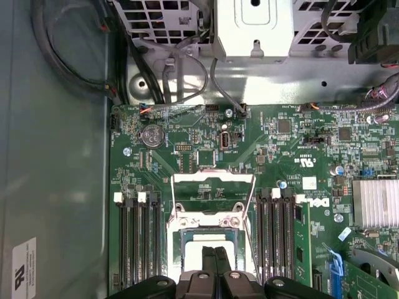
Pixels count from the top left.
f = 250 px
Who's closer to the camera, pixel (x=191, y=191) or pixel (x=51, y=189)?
pixel (x=51, y=189)

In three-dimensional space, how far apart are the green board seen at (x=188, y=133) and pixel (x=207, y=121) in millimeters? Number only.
22

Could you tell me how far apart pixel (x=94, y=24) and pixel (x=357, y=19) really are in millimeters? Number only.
217

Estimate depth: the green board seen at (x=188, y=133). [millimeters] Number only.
230

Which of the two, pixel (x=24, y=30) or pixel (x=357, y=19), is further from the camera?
pixel (x=357, y=19)

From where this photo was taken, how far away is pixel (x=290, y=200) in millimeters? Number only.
216

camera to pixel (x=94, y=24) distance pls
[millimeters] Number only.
201

